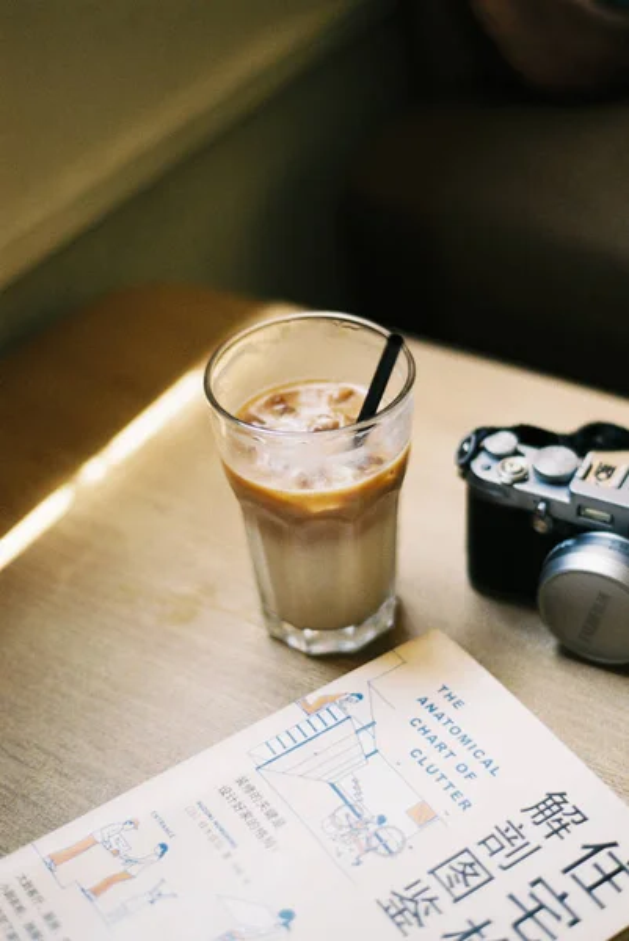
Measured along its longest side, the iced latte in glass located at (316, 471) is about 142 millimetres.
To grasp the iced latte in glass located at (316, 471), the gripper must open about 75 millimetres.
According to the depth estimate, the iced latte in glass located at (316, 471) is 617 millimetres from the camera.
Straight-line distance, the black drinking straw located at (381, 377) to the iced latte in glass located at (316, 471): 47 millimetres.
